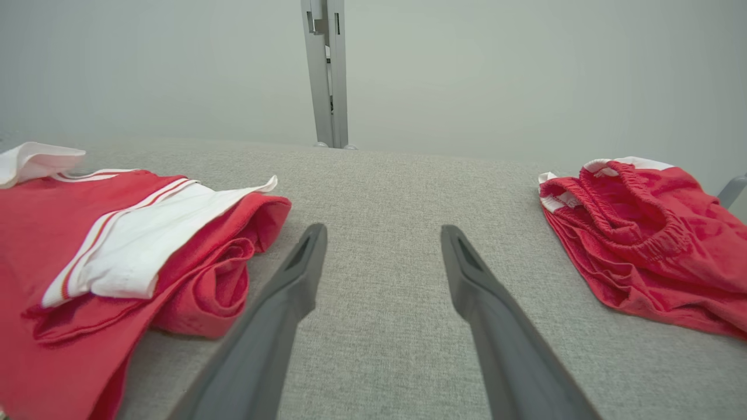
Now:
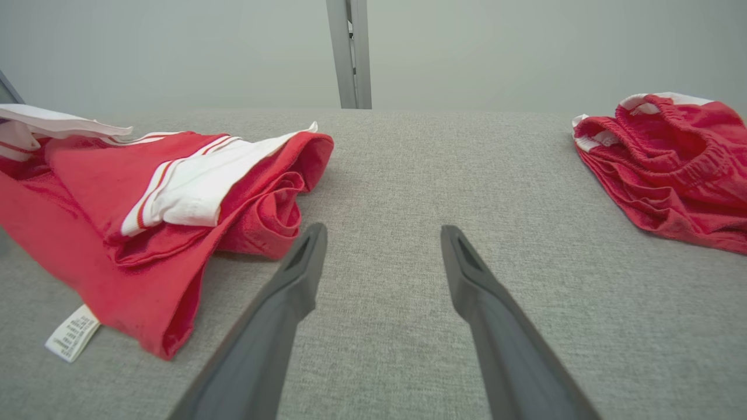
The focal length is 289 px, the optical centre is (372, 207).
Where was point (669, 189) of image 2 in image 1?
[630, 266]
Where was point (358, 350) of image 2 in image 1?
out of view
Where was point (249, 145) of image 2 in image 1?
[203, 196]
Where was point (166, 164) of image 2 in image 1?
[107, 216]
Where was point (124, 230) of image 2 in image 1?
[45, 301]
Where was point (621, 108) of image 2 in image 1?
[584, 170]
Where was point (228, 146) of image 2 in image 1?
[182, 192]
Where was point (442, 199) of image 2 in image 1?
[404, 263]
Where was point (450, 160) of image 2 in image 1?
[416, 216]
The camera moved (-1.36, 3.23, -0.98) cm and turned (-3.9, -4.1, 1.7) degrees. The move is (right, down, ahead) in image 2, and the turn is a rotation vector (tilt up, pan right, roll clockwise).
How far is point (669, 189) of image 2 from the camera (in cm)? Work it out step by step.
In image 1: (630, 266)
Lens distortion: too large to triangulate
Estimated depth ≈ 17.8 cm
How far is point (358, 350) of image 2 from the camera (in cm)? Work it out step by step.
In image 1: out of view, so can't triangulate
Estimated depth ≈ 14.3 cm
